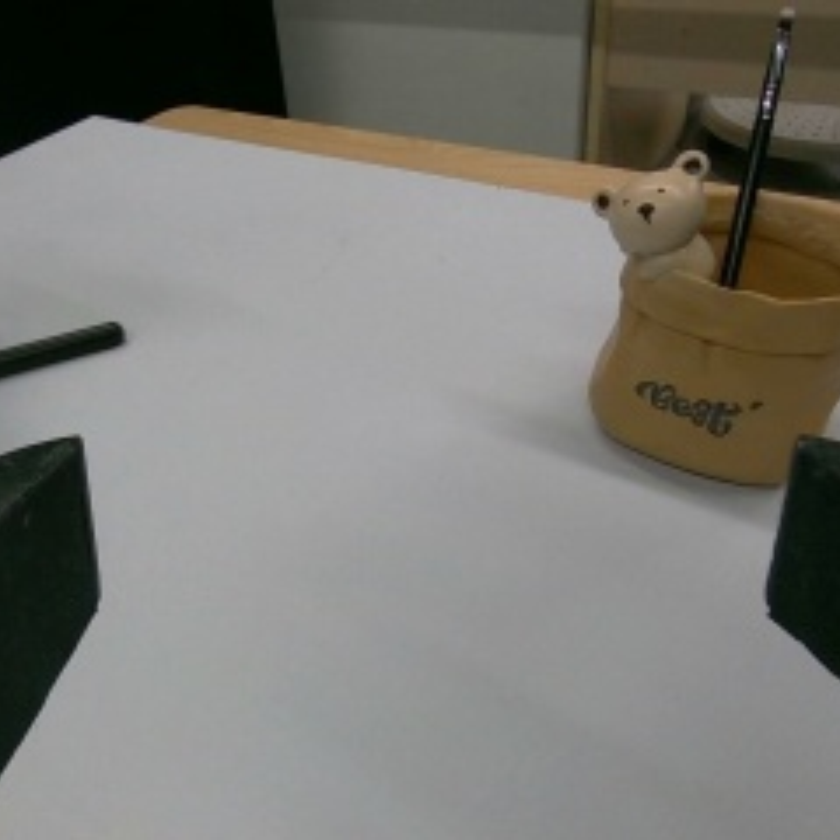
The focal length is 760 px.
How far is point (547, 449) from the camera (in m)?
0.288
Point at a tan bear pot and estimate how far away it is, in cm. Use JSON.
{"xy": [726, 362], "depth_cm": 23.2}
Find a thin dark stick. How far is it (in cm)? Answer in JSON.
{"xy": [743, 218], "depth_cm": 25.6}
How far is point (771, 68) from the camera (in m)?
0.255
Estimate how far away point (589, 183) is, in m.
0.496
